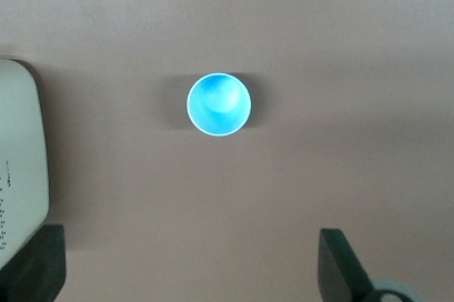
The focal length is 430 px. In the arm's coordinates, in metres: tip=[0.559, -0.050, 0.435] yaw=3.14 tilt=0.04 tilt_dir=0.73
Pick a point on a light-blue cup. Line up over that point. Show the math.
Light-blue cup: at (218, 100)
Where the gripper would land: (222, 97)
Error right in the image ~ -0.007 m
Error up in the image ~ -0.003 m
Image right, in the arm's axes = (cos(yaw), sin(yaw)) = (cos(3.14), sin(3.14)) = (-1.000, 0.002)
Image up, in the arm's axes = (-sin(yaw), cos(yaw)) = (-0.002, -1.000)
Move = error right * image right + error up * image up = -0.007 * (-1.000, 0.002) + (-0.003) * (-0.002, -1.000) = (0.007, 0.003) m
Goal = tip + move = (0.559, -0.050) + (0.007, 0.003) = (0.566, -0.047) m
Distance to move = sqrt(0.007**2 + 0.003**2) = 0.008 m
Already lined up (within 0.02 m)? 0.008 < 0.02, so yes
